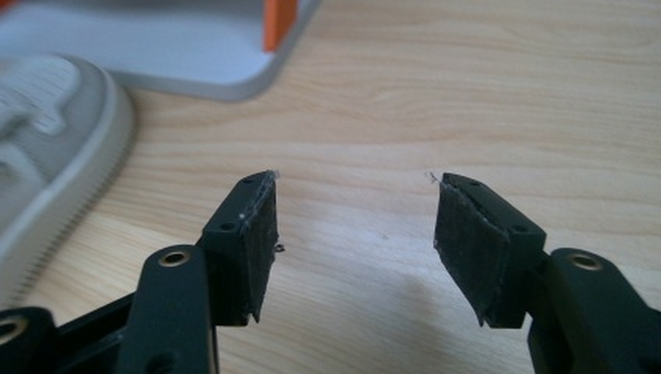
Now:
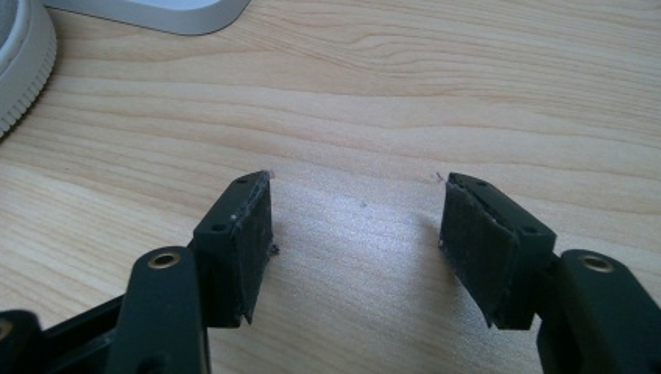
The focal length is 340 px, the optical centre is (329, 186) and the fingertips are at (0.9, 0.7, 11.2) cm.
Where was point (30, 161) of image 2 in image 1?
[120, 213]
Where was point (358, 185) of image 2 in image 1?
[379, 221]
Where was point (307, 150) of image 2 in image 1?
[335, 193]
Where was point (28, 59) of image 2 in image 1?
[113, 130]
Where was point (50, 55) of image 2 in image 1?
[127, 125]
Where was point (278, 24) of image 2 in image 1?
[306, 86]
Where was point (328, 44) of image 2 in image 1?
[348, 100]
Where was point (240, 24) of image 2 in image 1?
[276, 88]
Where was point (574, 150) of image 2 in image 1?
[569, 180]
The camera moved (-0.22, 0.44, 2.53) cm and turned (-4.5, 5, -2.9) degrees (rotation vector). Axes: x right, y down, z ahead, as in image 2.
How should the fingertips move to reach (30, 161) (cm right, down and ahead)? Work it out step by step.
Match in image 1: (120, 213)
Lens distortion: small
With the camera's turn undone = (120, 213) rotated by (4.5, -5, 2.9) degrees = (77, 175)
Shift in x = 77 - 30 = 47 px
Pixels from centre = 77 - 329 = -252 px
Depth = (focal length * move right - pixels from centre * move ahead) / shift = (340 * (-0.22) - (-252) * 2.53) / 47 = (-74.8 - (-637.56)) / 47 = 562.76 / 47 = 12.0 cm
Right of the camera = (x - centre x) * depth / focal length = (30 - 329) * 12.0 / 340 = -10.6 cm
Down from the camera = (y - centre y) * depth / focal length = (161 - 186) * 12.0 / 340 = -0.9 cm
Offset = (right, down, depth) - fingertips = (-10.6, -0.9, 12.0) - (0.9, 0.7, 11.2) = (-11.5, -1.6, 0.8) cm
If I closed now, would that point be between the fingertips? no
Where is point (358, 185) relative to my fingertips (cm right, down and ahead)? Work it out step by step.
Match in image 1: (379, 221)
Lens distortion: small
With the camera's turn undone = (379, 221) rotated by (4.5, -5, 2.9) degrees = (348, 196)
Shift in y = 196 - 185 = 11 px
Pixels from centre = 196 - 186 = 10 px
Depth = (focal length * move down - pixels from centre * move ahead) / shift = (340 * 0.44 - 10 * 2.53) / 11 = (149.6 - 25.3) / 11 = 124.3 / 11 = 11.3 cm
Right of the camera = (x - centre x) * depth / focal length = (358 - 329) * 11.3 / 340 = 1.0 cm
Down from the camera = (y - centre y) * depth / focal length = (185 - 186) * 11.3 / 340 = 0.0 cm
Offset = (right, down, depth) - fingertips = (1.0, 0.0, 11.3) - (0.9, 0.7, 11.2) = (0.1, -0.7, 0.1) cm
If I closed now, would that point be between the fingertips? yes
